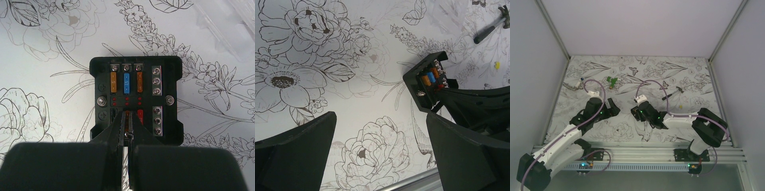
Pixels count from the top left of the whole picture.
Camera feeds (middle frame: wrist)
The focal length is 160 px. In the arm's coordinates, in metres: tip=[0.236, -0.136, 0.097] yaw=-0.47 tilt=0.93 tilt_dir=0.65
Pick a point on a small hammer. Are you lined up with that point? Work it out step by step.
Small hammer: pixel (486, 33)
Going straight down, the gripper lands at: (346, 104)
Gap right in the image ~ 0.351 m
Gap up in the image ~ 0.157 m
Image right, in the arm's axes = (cos(yaw), sin(yaw)) = (cos(-0.47), sin(-0.47)) = (0.892, -0.453)
Image up, in the arm's axes = (-sin(yaw), cos(yaw)) = (0.453, 0.892)
Move = gap right * image right + gap up * image up = 0.351 * (0.892, -0.453) + 0.157 * (0.453, 0.892) = (0.384, -0.019) m
Target = tip + move = (0.236, -0.136) + (0.384, -0.019) = (0.620, -0.155) m
Distance to move = sqrt(0.384**2 + (-0.019)**2) = 0.384 m
Lined up (within 0.02 m)? 0.384 >= 0.02, so no
